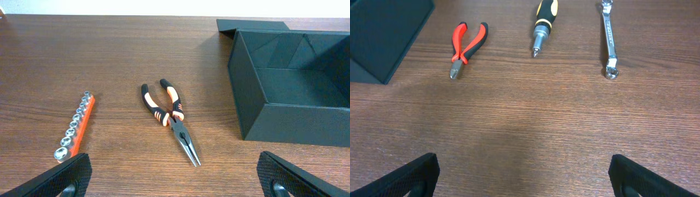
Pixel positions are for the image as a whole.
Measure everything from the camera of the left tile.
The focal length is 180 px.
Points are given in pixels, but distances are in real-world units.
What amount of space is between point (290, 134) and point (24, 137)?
372 millimetres

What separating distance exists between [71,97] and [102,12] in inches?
14.92

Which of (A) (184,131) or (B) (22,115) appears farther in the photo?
(B) (22,115)

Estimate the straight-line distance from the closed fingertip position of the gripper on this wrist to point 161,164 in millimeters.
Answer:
145

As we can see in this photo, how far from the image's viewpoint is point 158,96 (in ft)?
1.032

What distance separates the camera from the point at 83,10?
562 millimetres

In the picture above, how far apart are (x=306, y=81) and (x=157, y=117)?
0.975 ft

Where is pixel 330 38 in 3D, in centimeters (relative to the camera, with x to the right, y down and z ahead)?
(27.8, -10.7, 31.5)

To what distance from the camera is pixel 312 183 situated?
6.1 centimetres

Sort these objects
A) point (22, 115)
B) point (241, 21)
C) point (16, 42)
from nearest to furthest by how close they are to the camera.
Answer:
point (22, 115) → point (16, 42) → point (241, 21)

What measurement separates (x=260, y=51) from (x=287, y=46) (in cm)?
4.9

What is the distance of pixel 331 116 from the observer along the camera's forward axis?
199 millimetres

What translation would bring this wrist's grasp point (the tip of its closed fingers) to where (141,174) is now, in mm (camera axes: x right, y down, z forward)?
(-41, 60, 124)

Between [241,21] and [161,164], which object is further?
[241,21]

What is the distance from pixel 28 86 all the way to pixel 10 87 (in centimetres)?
3.0

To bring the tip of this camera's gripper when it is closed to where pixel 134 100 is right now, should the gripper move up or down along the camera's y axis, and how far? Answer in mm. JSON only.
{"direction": "up", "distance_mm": 30}

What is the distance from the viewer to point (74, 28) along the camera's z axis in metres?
0.497

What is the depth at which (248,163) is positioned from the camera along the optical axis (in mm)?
231

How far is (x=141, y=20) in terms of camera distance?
53.5 cm

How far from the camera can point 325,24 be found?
20.87 inches

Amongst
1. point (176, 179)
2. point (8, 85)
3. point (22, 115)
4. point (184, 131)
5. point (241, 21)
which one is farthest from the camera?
point (241, 21)

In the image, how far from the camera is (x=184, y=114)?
0.286 meters

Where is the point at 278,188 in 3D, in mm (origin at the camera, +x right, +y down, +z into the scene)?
(48, 42, 82)

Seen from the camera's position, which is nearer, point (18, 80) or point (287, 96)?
point (287, 96)

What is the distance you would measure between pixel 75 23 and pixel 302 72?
23.81 inches

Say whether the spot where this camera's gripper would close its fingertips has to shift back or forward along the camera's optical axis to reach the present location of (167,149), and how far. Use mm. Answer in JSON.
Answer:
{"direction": "forward", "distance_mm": 148}

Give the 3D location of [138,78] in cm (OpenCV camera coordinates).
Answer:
(-7.2, -4.1, 34.8)
